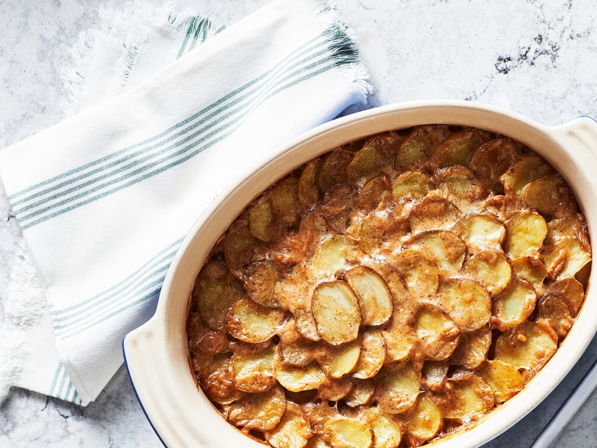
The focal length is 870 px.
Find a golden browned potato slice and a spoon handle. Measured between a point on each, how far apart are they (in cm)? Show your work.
Golden browned potato slice: at (215, 293), depth ~ 57.3 cm
Spoon handle: at (591, 379), depth ~ 59.9 cm
Offset in the image plane ~ 26.0 cm
Depth offset = 59.9 - 57.3 = 2.6 cm
Distance = sqrt(offset in the image plane**2 + depth offset**2) = sqrt(26.0**2 + 2.6**2) = 26.1 cm
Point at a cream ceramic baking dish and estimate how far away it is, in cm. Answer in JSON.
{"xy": [169, 320], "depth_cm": 54.7}
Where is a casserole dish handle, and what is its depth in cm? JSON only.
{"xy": [162, 396], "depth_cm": 53.9}
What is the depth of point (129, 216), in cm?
60.2
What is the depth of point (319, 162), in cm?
57.1
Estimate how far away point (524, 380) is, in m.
0.574
